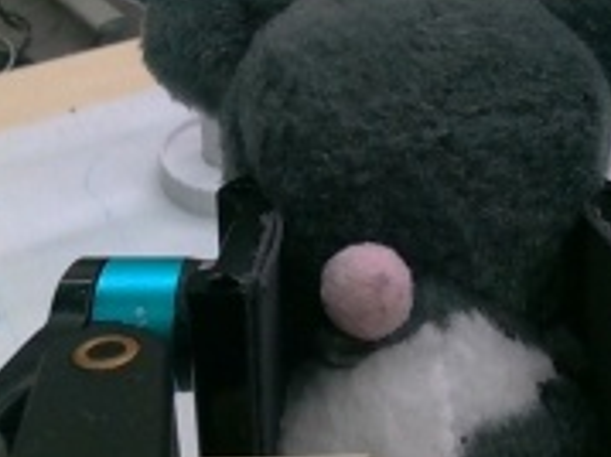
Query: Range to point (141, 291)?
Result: 8.2 cm
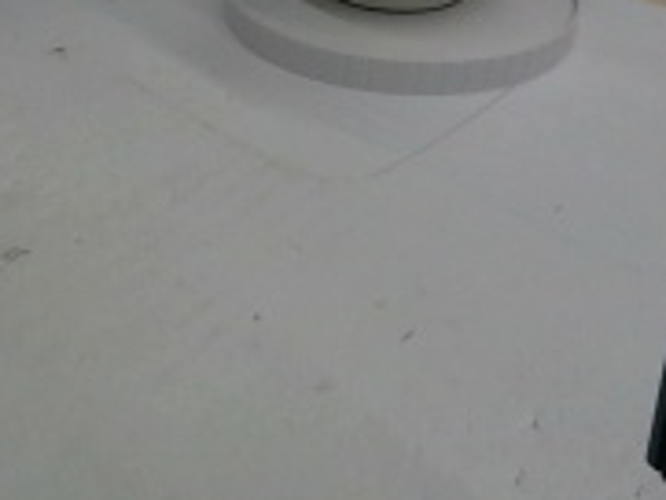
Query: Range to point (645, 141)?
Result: 33.0 cm
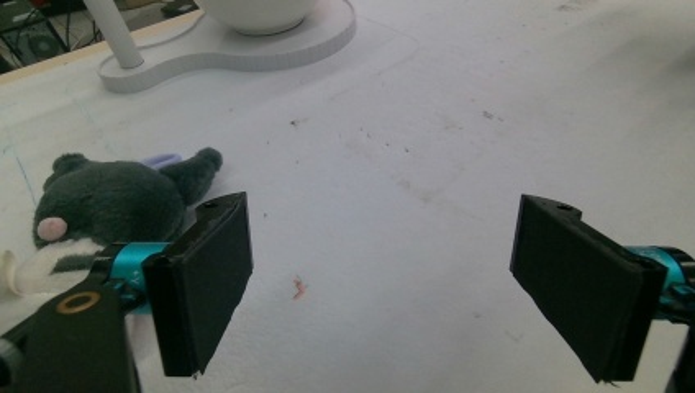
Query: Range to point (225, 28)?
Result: 35.7 cm
